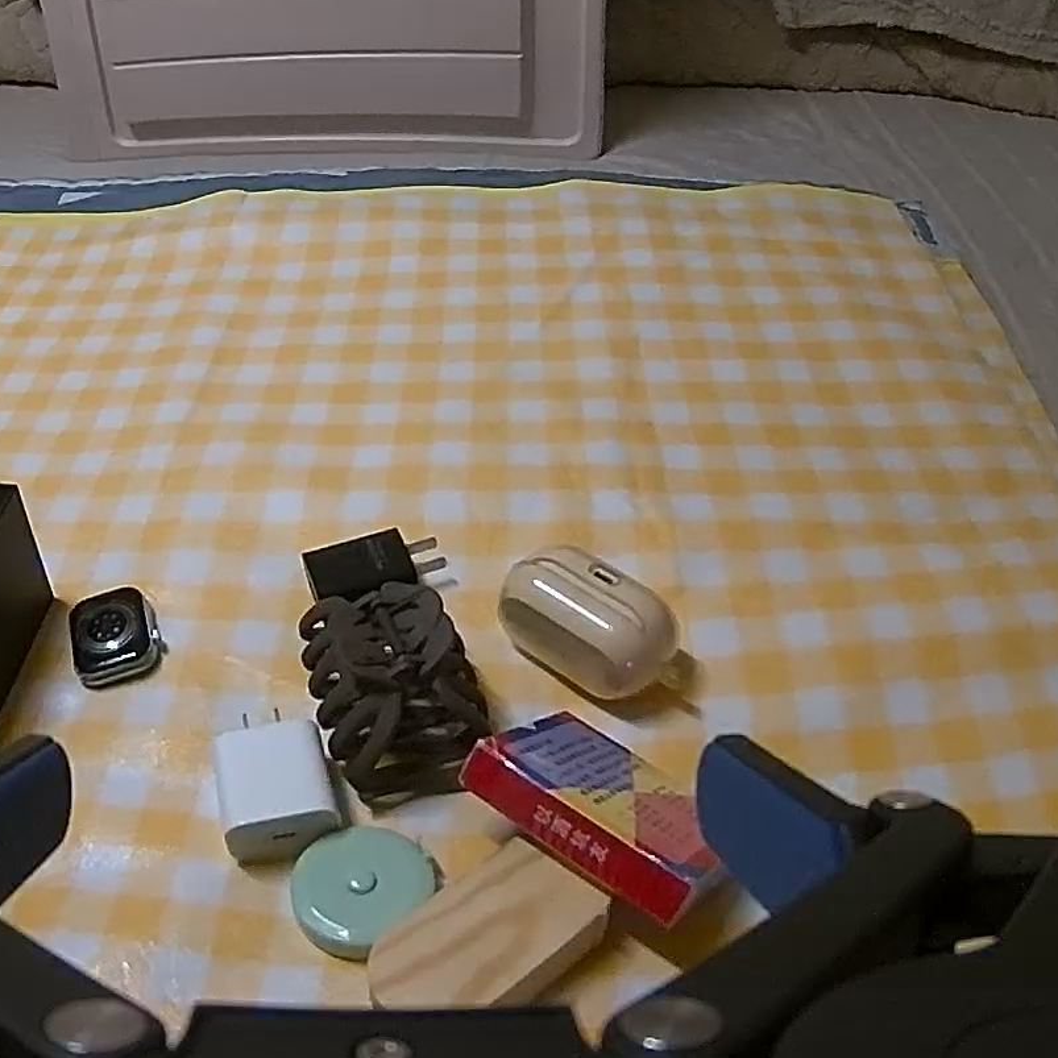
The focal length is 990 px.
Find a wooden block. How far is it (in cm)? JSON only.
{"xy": [490, 932], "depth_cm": 29.1}
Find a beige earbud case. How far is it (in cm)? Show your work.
Location: (589, 625)
Edges: (507, 573), (670, 671)
Span in the image = sqrt((670 - 507)^2 + (671 - 573)^2) = 190 px
Physical span ≈ 7.5 cm
Distance = focal length * physical span / span in the image = 990 * 7.5 / 190 = 39.1 cm
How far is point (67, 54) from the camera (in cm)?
84.9
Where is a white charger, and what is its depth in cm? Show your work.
Location: (273, 793)
Edges: (264, 723), (296, 858)
Span in the image = sqrt((296 - 264)^2 + (858 - 723)^2) = 139 px
Physical span ≈ 5.1 cm
Distance = focal length * physical span / span in the image = 990 * 5.1 / 139 = 36.3 cm
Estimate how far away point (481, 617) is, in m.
0.418
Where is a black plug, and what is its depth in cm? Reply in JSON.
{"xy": [365, 565], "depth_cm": 42.1}
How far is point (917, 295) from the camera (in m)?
0.581
